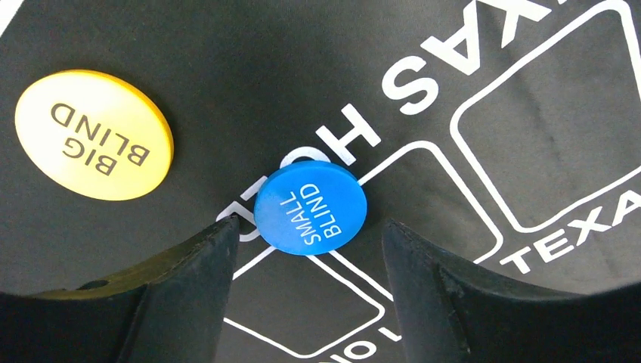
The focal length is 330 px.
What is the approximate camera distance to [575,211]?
16.9 cm

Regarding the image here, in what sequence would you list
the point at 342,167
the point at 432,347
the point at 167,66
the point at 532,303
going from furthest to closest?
the point at 342,167 > the point at 167,66 > the point at 432,347 > the point at 532,303

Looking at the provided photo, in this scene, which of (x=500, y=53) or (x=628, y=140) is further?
(x=628, y=140)

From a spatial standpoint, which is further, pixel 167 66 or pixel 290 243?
pixel 290 243

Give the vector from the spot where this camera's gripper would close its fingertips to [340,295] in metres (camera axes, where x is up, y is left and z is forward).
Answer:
(-0.046, -0.017, 0.037)

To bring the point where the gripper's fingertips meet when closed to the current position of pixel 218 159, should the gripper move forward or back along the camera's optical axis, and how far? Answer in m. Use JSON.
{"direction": "back", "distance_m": 0.019}

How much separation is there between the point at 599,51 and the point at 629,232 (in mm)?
121

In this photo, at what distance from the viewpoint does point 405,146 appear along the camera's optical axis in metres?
0.136

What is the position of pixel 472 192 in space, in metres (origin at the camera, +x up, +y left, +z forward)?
(-0.004, -0.074, 0.153)

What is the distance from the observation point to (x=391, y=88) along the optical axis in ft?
0.397

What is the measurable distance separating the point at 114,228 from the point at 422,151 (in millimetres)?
139

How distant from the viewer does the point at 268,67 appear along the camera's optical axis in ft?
0.369

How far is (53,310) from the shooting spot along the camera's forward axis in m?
0.044

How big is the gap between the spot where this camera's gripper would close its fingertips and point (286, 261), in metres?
0.030

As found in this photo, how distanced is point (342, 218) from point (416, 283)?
54mm

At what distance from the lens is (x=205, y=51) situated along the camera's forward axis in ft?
0.353

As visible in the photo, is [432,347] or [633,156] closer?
[432,347]

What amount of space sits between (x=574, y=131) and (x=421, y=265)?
0.346ft

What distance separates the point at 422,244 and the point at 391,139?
46mm

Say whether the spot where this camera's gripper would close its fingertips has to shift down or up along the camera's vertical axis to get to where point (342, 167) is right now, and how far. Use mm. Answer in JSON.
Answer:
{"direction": "up", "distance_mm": 25}

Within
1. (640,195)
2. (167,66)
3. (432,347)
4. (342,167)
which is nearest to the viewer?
(432,347)

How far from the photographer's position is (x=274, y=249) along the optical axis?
162 mm

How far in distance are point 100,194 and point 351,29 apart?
0.372ft

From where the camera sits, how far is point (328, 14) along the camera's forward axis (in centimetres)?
10.5

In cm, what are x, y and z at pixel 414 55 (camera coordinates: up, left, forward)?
(4.6, -3.5, 11.5)

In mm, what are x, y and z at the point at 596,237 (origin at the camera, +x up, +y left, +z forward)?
(-30, -159, 182)

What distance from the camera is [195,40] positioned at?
0.106 m
